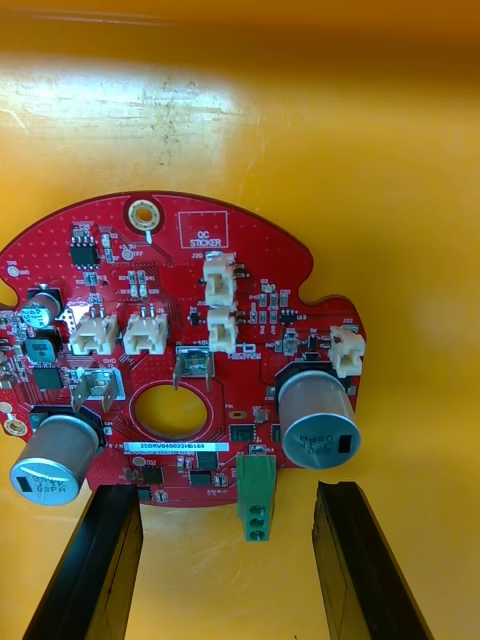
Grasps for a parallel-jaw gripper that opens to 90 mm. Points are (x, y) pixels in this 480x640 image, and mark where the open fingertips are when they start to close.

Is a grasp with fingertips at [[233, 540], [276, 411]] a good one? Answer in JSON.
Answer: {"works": false, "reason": "blocked"}

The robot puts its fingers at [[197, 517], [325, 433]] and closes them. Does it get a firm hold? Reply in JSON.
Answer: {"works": false, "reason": "blocked"}

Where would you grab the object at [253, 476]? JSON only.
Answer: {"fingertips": [[196, 476], [308, 490]]}

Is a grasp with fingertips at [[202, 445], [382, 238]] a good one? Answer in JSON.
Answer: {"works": false, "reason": "slips"}

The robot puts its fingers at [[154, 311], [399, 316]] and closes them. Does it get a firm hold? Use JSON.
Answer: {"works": false, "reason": "slips"}

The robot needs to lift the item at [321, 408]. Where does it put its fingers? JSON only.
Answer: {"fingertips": [[207, 378], [427, 389]]}

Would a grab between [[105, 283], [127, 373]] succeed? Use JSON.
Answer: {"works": true}

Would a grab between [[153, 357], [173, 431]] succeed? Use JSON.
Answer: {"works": false, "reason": "misses"}

